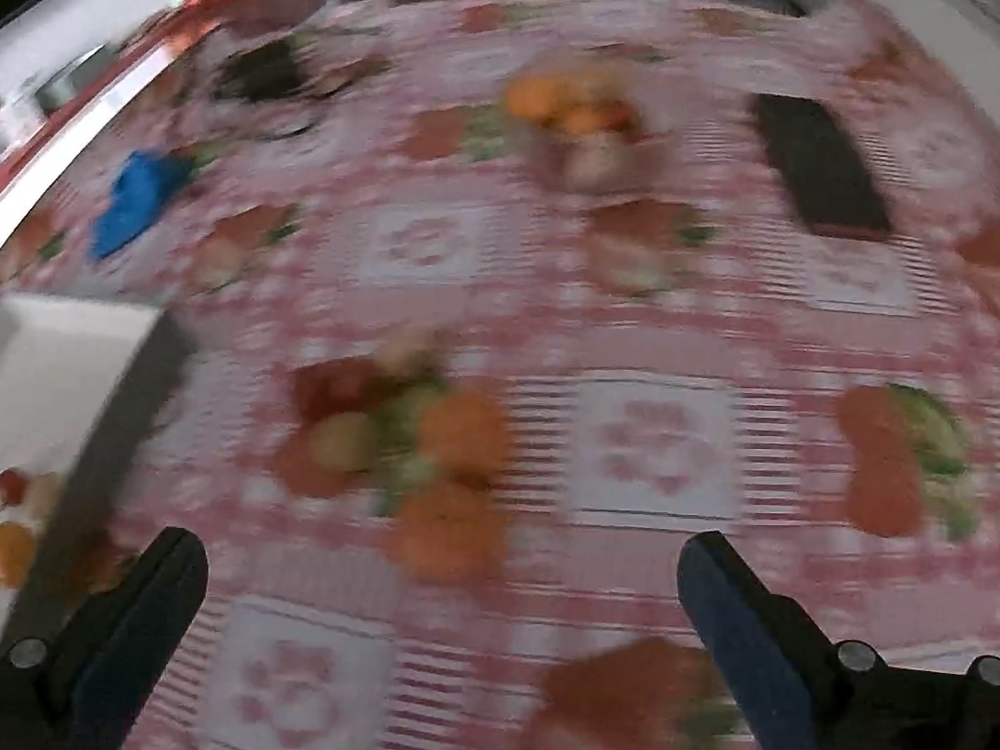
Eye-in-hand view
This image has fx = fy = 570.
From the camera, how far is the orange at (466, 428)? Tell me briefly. The distance from the camera to the orange at (466, 428) is 0.209 metres.
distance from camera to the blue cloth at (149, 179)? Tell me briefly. The blue cloth at (149, 179) appears at a camera distance of 0.395 metres.
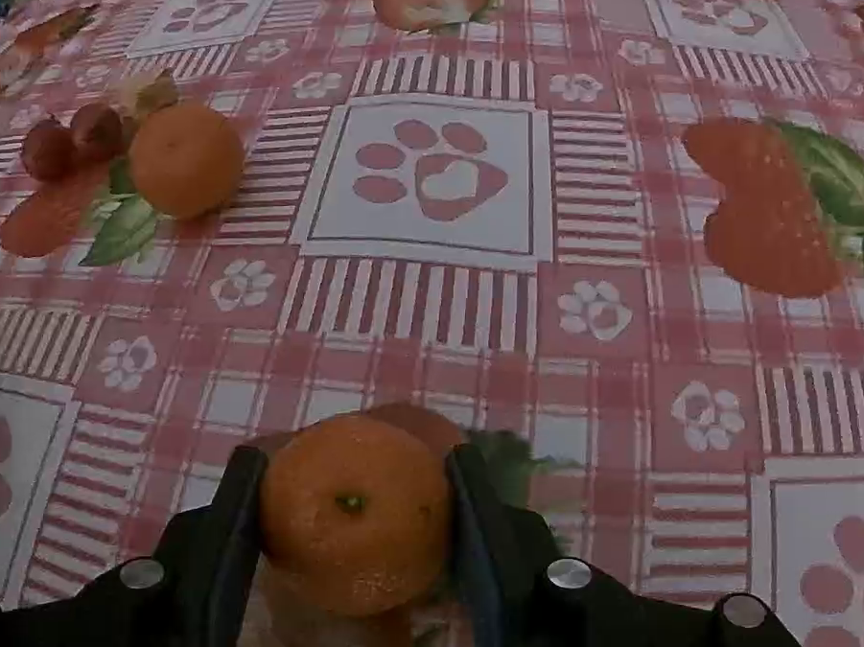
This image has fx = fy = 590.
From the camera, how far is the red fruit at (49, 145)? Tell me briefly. The distance from the camera to the red fruit at (49, 145) is 0.205 metres.
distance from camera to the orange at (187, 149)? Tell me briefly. The orange at (187, 149) appears at a camera distance of 0.166 metres.
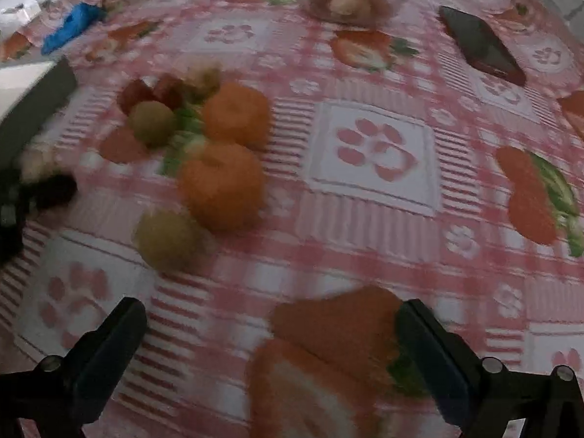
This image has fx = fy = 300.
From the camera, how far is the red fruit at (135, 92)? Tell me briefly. The distance from the camera to the red fruit at (135, 92) is 0.167 metres.
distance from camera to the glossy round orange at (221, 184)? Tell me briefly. The glossy round orange at (221, 184) appears at a camera distance of 0.116 metres.
